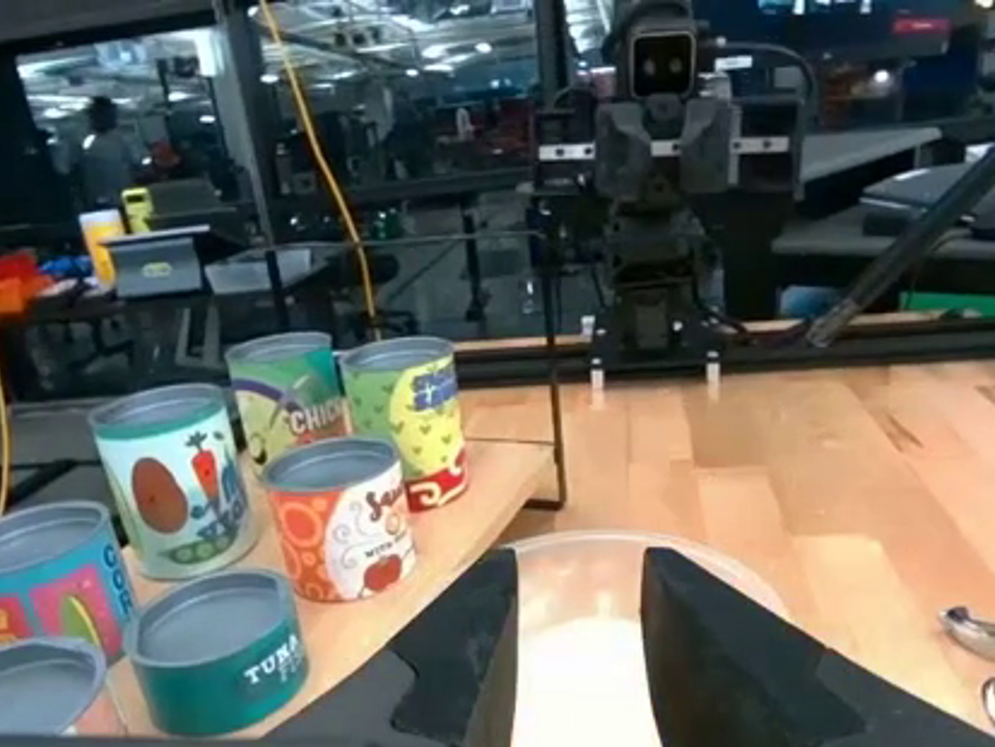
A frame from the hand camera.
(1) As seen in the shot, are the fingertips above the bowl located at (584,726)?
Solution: yes
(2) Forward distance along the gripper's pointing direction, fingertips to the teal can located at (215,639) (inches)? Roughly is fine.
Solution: 6 inches
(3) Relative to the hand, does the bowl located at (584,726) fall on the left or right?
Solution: right
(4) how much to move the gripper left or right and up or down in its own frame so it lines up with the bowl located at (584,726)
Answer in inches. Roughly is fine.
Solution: right 1 inch; down 6 inches
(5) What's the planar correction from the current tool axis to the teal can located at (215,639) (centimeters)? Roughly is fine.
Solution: left 12 centimeters; down 11 centimeters
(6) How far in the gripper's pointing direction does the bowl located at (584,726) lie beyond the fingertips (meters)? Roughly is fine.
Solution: 0.16 meters
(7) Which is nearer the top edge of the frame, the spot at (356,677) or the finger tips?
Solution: the finger tips
